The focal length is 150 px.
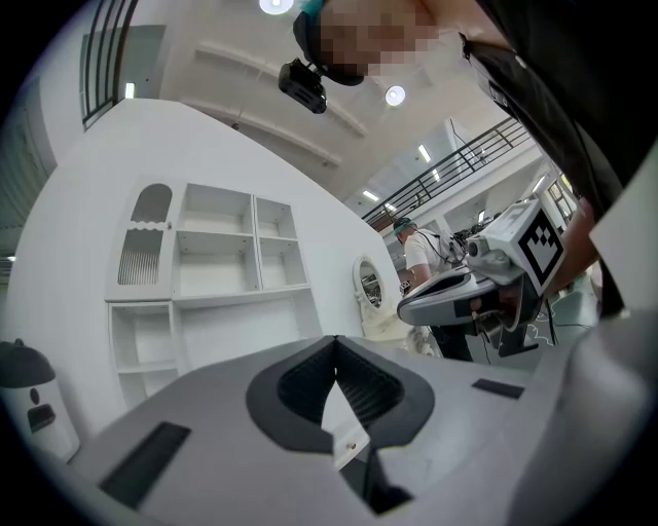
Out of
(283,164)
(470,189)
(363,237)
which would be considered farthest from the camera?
(470,189)

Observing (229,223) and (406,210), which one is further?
(406,210)

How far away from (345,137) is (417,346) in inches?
237.30

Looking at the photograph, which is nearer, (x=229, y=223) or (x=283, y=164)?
(x=229, y=223)

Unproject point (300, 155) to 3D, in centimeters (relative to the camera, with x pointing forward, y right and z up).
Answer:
(462.7, -108.2, 367.2)

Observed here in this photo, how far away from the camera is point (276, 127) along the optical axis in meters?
3.58

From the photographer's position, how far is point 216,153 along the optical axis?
1.08 m

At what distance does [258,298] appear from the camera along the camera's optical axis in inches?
32.42

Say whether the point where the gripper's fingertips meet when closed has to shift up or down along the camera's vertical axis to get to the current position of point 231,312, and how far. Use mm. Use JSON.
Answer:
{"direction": "down", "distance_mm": 235}

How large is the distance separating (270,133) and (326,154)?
2.00 m

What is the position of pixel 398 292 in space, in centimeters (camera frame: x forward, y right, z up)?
(225.7, 100.6, -44.4)

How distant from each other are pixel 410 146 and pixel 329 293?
20.619 ft

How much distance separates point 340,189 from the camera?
5.70 meters

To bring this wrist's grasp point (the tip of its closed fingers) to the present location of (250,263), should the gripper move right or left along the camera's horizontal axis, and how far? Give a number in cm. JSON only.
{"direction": "left", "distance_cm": 47.8}

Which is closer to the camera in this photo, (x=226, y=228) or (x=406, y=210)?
(x=226, y=228)

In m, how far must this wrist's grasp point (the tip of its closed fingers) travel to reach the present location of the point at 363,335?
1.48

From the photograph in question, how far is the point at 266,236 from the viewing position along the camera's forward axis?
2.794ft

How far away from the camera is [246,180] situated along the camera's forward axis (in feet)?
4.01

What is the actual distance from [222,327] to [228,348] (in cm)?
12.5

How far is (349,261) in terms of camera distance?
173.4 cm

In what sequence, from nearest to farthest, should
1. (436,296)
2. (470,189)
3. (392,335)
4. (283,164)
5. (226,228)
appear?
(436,296)
(226,228)
(392,335)
(283,164)
(470,189)

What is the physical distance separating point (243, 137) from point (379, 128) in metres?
4.96

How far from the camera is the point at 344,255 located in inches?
68.01

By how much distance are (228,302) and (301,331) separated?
0.51 meters

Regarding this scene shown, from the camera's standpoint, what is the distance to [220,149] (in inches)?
44.49

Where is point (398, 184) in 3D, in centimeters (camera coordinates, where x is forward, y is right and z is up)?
(569.9, 269.0, 323.7)

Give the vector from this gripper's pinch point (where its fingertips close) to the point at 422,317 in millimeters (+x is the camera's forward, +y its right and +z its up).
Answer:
(36, 86, -4)
